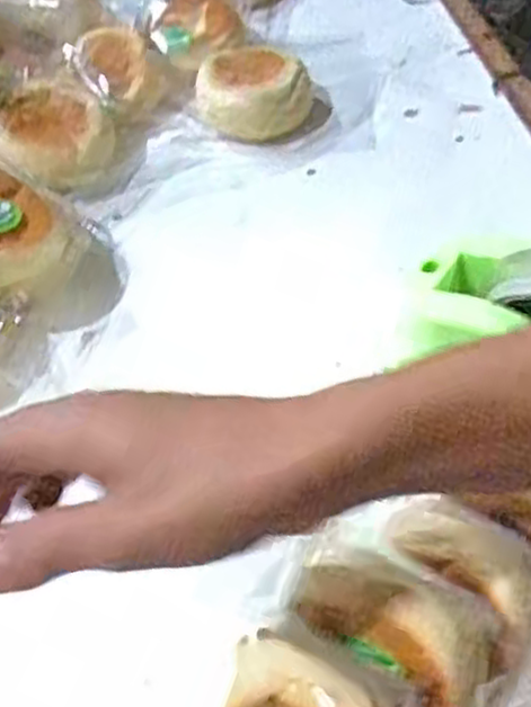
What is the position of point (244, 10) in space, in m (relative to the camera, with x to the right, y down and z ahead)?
(-0.020, -0.321, 0.780)

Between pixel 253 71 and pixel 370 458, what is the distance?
1.532 feet

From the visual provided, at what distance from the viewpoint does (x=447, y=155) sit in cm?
63.8

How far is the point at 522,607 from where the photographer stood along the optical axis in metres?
0.336

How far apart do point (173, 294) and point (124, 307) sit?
34 millimetres

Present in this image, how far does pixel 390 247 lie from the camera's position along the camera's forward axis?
59.5cm

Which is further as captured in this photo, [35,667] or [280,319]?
[280,319]

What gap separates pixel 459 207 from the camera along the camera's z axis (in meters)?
0.606

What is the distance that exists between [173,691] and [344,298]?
272 millimetres

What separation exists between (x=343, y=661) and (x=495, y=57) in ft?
1.733

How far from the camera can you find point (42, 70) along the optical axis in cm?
66.2

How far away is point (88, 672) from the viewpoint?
41.9 centimetres

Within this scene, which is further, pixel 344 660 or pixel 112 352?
pixel 112 352

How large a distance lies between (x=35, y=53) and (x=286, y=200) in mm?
250

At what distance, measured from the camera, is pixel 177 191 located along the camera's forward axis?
2.077 feet

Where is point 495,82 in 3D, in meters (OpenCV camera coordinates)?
(0.185, -0.218, 0.665)

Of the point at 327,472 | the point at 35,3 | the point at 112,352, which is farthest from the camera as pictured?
the point at 35,3

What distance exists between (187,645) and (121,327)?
22.5 centimetres

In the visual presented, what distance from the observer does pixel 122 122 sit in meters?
0.644

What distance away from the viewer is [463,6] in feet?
2.336

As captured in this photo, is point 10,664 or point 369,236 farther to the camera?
point 369,236

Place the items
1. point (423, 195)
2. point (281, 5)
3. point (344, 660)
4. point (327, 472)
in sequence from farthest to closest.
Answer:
point (281, 5)
point (423, 195)
point (344, 660)
point (327, 472)

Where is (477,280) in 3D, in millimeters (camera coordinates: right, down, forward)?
(105, -36, 413)
